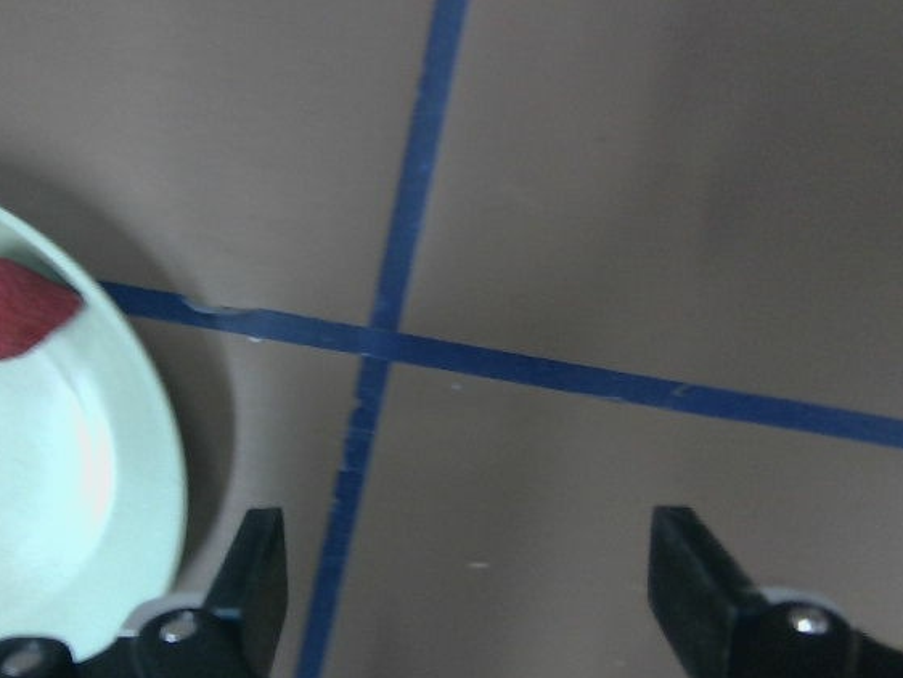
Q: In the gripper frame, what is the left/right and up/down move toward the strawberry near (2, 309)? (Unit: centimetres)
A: Left: 12.7 cm, then up: 4.0 cm.
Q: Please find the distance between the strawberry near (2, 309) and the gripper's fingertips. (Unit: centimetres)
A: Approx. 14.5 cm.
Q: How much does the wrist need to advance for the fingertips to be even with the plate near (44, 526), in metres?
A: Approx. 0.085 m.
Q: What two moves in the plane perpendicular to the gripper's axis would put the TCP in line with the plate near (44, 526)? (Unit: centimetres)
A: Left: 13.8 cm, then down: 3.8 cm.
